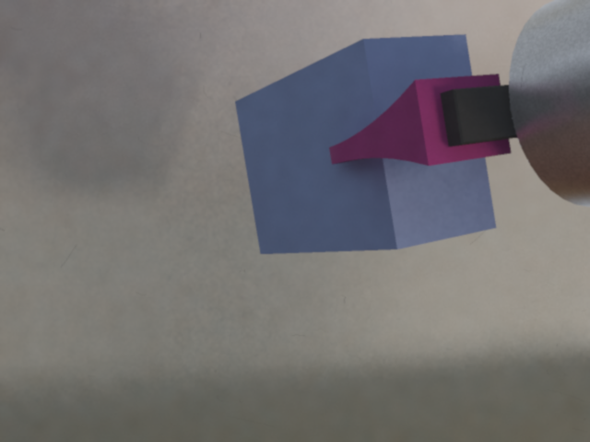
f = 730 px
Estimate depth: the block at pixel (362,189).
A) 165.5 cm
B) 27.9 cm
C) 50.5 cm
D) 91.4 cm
B
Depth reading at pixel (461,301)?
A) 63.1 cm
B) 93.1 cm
A
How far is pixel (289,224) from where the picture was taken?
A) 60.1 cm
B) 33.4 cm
B
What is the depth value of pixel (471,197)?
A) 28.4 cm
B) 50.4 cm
A
